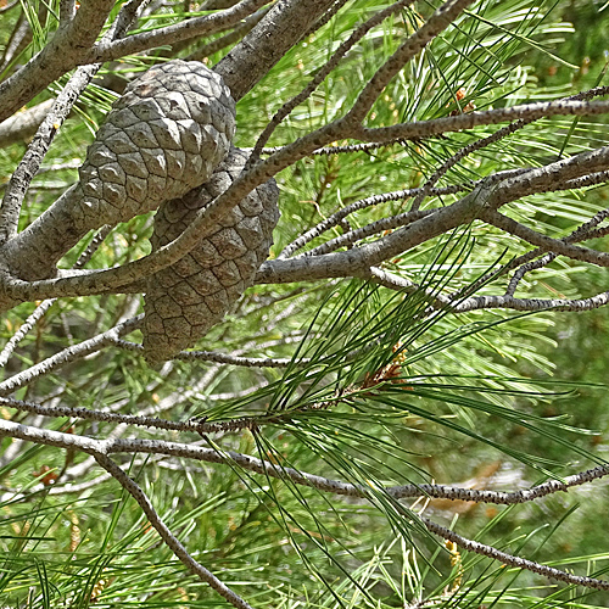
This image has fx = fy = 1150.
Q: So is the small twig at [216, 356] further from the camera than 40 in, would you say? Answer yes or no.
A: No.
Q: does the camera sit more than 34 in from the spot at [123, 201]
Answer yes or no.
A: No.
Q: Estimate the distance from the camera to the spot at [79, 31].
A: 15.5 in.
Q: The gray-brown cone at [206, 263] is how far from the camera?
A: 17.5 in.
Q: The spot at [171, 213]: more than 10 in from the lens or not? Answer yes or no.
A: Yes.
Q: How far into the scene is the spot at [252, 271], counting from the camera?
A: 17.7 in.
